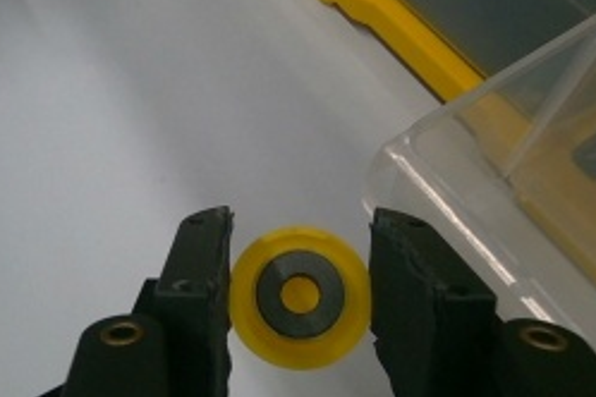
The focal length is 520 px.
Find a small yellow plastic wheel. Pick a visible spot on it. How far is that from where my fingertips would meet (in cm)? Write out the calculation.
Where the fingertips would meet: pixel (288, 250), depth ≈ 11.2 cm
Small yellow plastic wheel: pixel (300, 300), depth ≈ 8.7 cm
Forward = object depth - fingertip depth = 8.7 - 11.2 = -2.5 cm
Right of the fingertips ≈ 0.0 cm
Down from the fingertips ≈ 0.7 cm
Distance = sqrt(forward^2 + right^2 + down^2) = sqrt((-2.5)^2 + 0.0^2 + 0.7^2) = 2.6 cm
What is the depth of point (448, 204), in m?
0.107
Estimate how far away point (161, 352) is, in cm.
6.6
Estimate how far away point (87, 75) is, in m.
0.264
